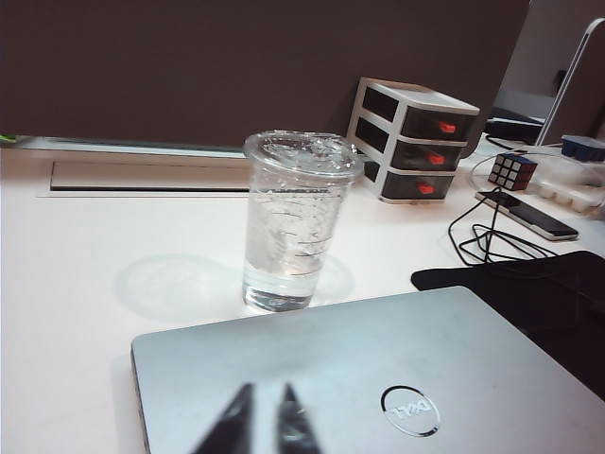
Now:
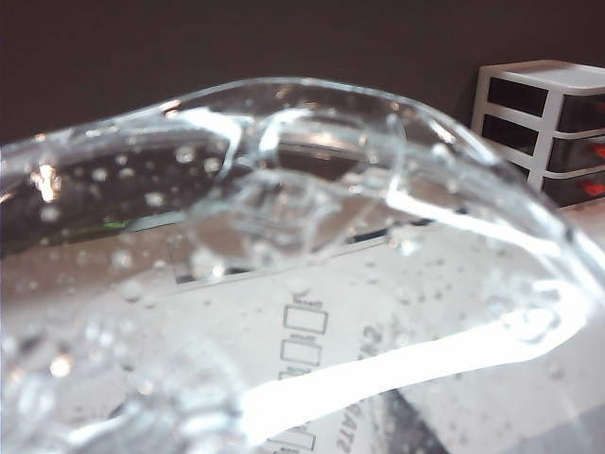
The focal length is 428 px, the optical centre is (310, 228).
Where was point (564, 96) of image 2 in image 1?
[407, 106]
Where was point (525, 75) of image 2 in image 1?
[388, 88]
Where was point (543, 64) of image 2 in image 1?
[410, 87]
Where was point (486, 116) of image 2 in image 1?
[359, 119]
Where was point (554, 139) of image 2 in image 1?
[397, 141]
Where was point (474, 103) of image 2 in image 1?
[353, 106]
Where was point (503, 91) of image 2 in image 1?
[372, 99]
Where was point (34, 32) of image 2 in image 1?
out of view
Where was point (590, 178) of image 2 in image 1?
[425, 180]
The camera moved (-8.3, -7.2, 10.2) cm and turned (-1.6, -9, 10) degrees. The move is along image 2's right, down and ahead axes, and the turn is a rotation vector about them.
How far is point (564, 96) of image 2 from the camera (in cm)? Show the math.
In image 1: (407, 106)
Lens distortion: small
Without the rotation = (407, 106) rotated by (1.6, 9, -10) degrees = (456, 65)
Disparity in x = 456 − 564 = -108 px
Pixels from centre = 456 − 310 = 146 px
Depth = (focal length × move right − pixels from centre × move ahead) / disparity = (428 × (-8.3) − 146 × 10.2) / (-108) = (-3552.4 − 1489.2) / (-108) = -5041.6 / (-108) = 46.7 cm
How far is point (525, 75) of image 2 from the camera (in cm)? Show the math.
In image 1: (388, 88)
Lens distortion: small
Without the rotation = (388, 88) rotated by (1.6, 9, -10) degrees = (433, 51)
Disparity in x = 433 − 525 = -92 px
Pixels from centre = 433 − 310 = 123 px
Depth = (focal length × move right − pixels from centre × move ahead) / disparity = (428 × (-8.3) − 123 × 10.2) / (-92) = (-3552.4 − 1254.6) / (-92) = -4807 / (-92) = 52.2 cm
